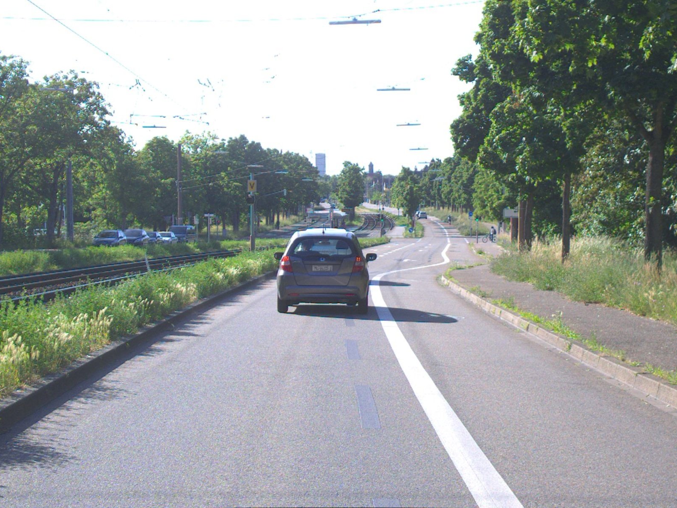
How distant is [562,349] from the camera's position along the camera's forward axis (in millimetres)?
19237

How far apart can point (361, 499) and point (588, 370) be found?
8.78 metres

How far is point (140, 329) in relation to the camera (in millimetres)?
18841

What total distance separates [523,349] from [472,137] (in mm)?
33599

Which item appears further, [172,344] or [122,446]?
[172,344]

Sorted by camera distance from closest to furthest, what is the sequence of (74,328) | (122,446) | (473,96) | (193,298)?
(122,446), (74,328), (193,298), (473,96)

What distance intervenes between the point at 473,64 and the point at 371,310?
2793 centimetres

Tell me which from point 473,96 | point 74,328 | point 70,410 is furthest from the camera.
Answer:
point 473,96

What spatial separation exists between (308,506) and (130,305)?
11.2 meters

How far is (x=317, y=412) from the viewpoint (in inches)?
473

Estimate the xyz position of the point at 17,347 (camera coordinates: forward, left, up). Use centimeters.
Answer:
(1230, 272, -79)

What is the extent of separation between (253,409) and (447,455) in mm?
2698

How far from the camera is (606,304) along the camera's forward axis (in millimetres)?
27379

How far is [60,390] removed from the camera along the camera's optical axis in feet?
41.5

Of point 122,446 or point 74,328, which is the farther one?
point 74,328

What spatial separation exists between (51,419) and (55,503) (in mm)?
3573

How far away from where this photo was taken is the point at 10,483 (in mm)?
8645

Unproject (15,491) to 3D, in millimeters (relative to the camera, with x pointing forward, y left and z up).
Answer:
(8390, 1871, -1367)

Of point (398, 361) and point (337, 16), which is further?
point (337, 16)

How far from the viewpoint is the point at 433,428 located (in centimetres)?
1110

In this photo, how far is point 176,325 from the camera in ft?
71.0

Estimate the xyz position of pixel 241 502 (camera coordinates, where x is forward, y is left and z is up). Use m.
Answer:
(8.07, 0.54, -1.38)

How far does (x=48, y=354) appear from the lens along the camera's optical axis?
513 inches
